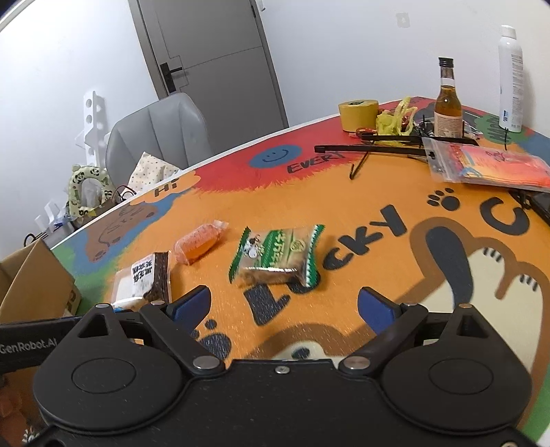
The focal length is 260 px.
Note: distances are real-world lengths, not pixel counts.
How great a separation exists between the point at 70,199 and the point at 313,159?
1.701m

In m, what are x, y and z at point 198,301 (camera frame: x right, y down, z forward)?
(-0.041, 0.036, 0.117)

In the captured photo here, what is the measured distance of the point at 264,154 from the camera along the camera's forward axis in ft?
1.486

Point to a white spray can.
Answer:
(510, 82)

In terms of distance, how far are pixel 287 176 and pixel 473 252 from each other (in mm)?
262

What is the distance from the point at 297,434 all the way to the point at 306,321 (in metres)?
0.148

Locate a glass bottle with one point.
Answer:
(447, 103)

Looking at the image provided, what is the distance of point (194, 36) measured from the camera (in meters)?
1.358

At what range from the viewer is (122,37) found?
1139 millimetres

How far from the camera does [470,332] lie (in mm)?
68

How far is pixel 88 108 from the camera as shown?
1.248 metres

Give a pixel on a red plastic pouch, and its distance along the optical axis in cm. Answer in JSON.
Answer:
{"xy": [488, 165], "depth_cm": 23.6}

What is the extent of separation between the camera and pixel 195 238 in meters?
0.259

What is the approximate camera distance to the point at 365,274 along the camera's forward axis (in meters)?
0.199

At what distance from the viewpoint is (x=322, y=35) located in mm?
966

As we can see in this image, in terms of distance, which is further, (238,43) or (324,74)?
(238,43)

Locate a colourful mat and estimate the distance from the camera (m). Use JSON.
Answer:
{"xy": [378, 213], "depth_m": 0.254}

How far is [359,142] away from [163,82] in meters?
1.668

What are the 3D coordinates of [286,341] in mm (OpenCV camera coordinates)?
(3, 81, 170)

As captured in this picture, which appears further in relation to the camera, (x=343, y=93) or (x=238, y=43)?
(x=238, y=43)

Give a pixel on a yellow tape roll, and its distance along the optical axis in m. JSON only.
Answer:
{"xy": [357, 115], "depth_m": 0.423}

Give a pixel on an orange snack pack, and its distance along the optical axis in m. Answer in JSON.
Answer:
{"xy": [199, 242], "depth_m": 0.260}

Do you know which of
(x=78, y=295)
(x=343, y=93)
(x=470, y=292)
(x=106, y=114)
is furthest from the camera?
(x=106, y=114)
